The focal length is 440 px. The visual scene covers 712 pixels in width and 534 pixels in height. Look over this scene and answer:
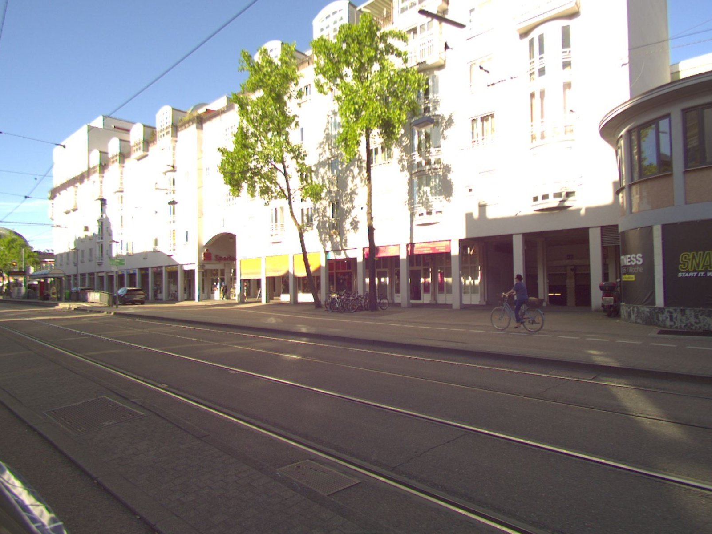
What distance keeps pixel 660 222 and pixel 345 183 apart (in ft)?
59.8

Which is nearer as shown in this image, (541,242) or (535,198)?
(535,198)

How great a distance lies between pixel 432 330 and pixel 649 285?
261 inches

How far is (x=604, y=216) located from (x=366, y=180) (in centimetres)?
1064

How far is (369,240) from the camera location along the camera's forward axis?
26291mm

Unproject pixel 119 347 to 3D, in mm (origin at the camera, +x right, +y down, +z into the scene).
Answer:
(-6131, 2024, 11729)

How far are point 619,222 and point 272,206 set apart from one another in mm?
23219

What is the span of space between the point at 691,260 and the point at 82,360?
15453 mm

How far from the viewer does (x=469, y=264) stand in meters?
25.1

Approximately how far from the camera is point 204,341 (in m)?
12.5

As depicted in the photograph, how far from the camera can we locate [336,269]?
107ft

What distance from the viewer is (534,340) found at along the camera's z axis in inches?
404

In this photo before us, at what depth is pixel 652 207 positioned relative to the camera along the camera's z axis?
42.0 ft

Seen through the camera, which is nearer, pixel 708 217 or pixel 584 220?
pixel 708 217

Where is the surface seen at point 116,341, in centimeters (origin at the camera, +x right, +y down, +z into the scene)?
(-699, 211, 1324)

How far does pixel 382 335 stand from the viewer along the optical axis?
11.4 meters

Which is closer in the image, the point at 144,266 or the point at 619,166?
the point at 619,166

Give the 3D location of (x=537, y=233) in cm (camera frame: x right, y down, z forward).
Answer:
(898, -158, 2167)

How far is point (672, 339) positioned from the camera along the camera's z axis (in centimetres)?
1006

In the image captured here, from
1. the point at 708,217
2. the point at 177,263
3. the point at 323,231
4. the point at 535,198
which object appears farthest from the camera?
the point at 177,263

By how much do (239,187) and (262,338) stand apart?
12.7 metres

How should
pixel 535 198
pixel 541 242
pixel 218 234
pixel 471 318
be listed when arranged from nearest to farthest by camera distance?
pixel 471 318 → pixel 535 198 → pixel 541 242 → pixel 218 234

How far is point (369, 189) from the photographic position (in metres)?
21.9
